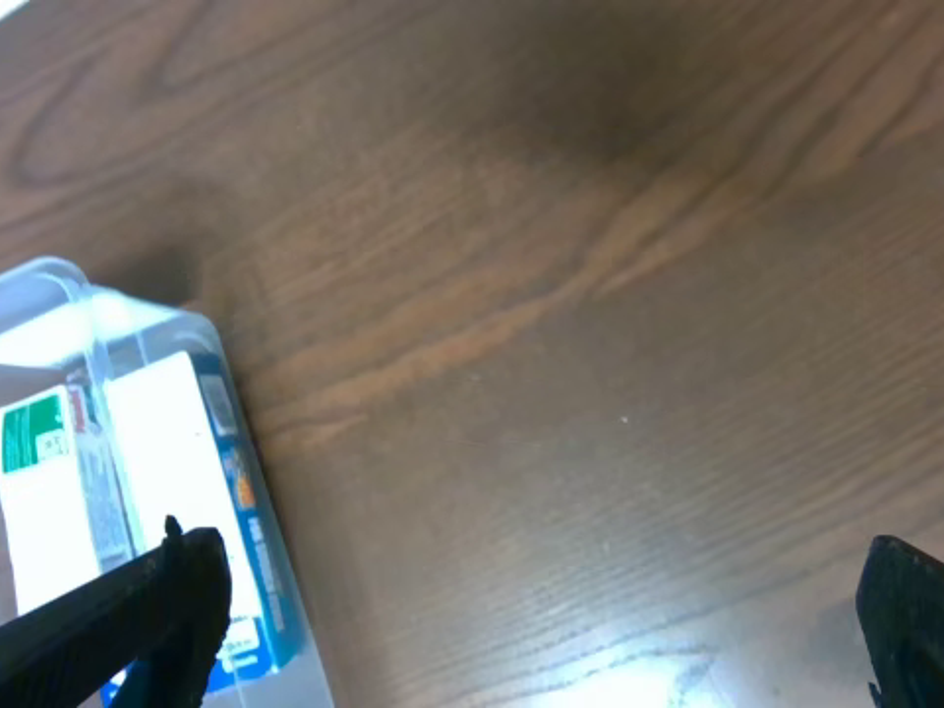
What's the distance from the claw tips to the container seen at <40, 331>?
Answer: 13.5 inches
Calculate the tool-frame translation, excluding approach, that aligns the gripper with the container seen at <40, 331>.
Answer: 10.1 inches left, 2.1 inches down
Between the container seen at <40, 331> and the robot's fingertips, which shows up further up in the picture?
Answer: the container seen at <40, 331>
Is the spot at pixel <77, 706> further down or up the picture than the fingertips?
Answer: down
